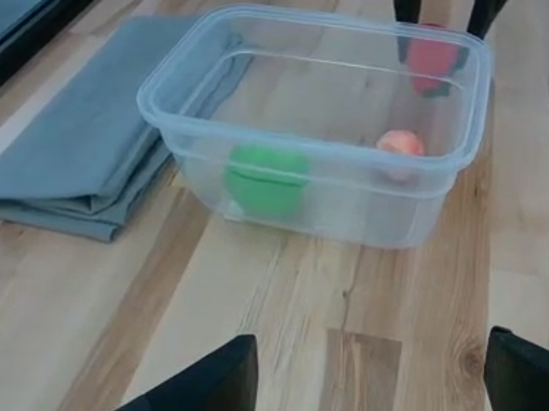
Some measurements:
Operator: Relative to where the hand is now, is the grey cloth at (68, 178) left or right?
Robot: left
Operator: vertical gripper-frame offset to the grey cloth at (68, 178)? Measure in mm. Roughly is fine.
Robot: 8 millimeters up
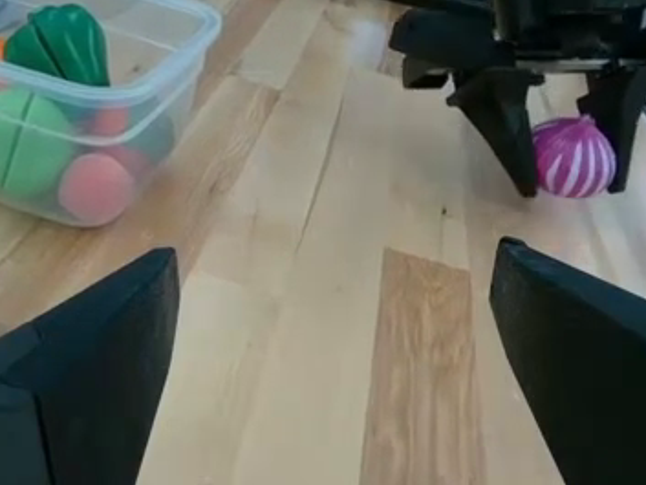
Operator: Relative to where the hand is now, is the peach-coloured ball at (97, 187) left or right?
Robot: left
